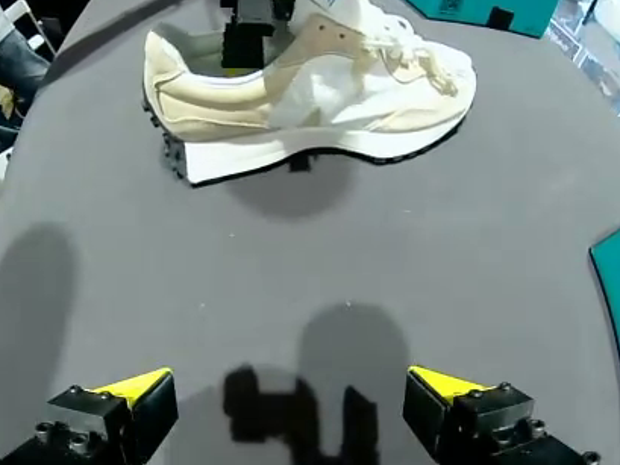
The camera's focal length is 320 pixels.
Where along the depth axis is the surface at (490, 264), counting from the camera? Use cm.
22.5
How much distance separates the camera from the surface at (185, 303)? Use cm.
20.6
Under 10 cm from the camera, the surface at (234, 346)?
no
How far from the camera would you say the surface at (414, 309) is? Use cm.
20.9
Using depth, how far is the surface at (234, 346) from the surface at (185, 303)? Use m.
0.046
